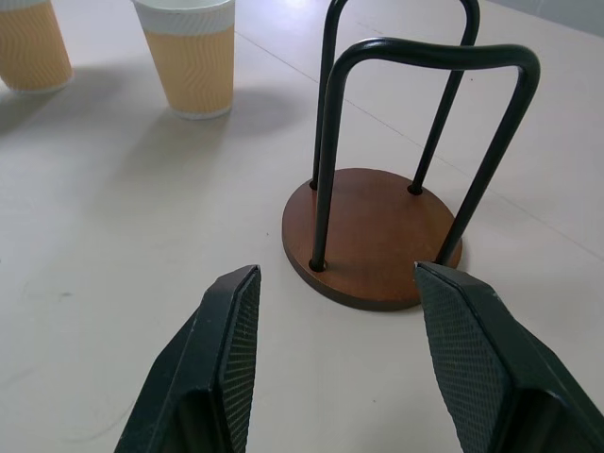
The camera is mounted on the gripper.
Question: What's nearer the camera in this picture, point (13, 195) or point (183, 75)? Answer in a sentence.
Answer: Comparing point (13, 195) with point (183, 75), the nearer to the camera is point (13, 195).

Question: What's nearer the camera in this picture, point (179, 74) or point (329, 297)? Answer in a sentence.
Answer: Comparing point (179, 74) with point (329, 297), the nearer to the camera is point (329, 297).

Question: What's nearer the camera in this picture, point (35, 31) or point (22, 297)? Answer in a sentence.
Answer: Comparing point (35, 31) with point (22, 297), the nearer to the camera is point (22, 297).

